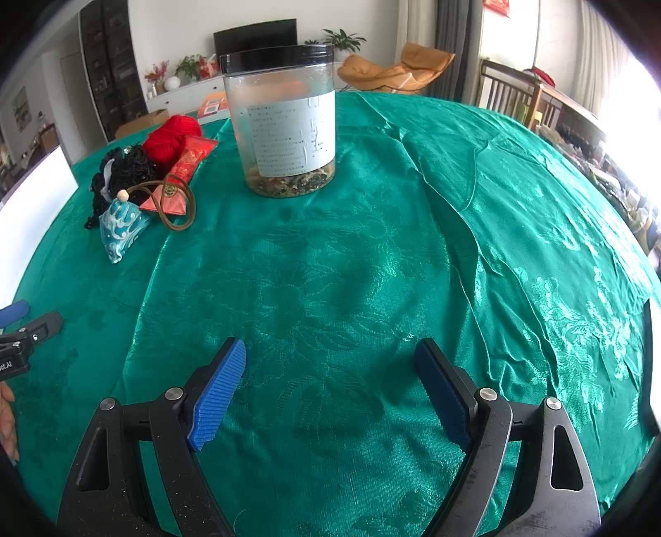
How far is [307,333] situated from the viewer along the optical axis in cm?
12.3

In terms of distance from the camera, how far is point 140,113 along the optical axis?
192.4 centimetres

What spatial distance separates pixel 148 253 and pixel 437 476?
8.93 inches

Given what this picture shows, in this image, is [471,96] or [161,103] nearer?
[471,96]

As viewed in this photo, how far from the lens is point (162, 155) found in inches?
7.86

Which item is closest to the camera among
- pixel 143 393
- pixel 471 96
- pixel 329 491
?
pixel 329 491

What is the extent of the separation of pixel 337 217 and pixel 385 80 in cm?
174.9

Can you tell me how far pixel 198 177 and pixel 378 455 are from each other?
0.888 feet

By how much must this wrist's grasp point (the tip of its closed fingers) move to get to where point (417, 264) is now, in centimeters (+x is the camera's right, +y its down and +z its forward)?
(5.3, -4.3, 1.8)

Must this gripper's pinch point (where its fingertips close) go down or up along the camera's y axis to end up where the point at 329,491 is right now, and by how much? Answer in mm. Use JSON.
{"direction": "down", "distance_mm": 52}

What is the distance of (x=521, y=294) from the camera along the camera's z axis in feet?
0.428

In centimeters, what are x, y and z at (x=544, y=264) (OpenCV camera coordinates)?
(17.0, -0.7, 14.7)

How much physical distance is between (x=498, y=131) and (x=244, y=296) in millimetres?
489

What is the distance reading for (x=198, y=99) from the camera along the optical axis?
6.525 ft

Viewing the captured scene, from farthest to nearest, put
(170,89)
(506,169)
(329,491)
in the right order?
1. (170,89)
2. (506,169)
3. (329,491)

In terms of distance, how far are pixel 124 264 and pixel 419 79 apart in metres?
2.124

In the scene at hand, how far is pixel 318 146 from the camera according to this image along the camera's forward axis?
17.1 centimetres

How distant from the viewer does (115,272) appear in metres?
0.150

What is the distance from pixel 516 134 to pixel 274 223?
522 mm

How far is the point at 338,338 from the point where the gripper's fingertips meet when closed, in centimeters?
1.1

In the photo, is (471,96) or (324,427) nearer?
(324,427)

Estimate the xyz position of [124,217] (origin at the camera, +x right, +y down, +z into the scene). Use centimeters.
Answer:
(-15.3, -4.3, 14.4)

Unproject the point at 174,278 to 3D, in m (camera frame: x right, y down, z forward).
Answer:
(-0.099, 0.003, 0.146)

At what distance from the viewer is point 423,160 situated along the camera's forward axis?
229 mm

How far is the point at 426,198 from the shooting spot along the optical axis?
18.9 cm

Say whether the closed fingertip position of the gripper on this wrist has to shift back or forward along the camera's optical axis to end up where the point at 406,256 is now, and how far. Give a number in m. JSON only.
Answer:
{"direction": "forward", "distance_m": 0.022}

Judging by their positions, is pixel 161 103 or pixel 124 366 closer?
pixel 124 366
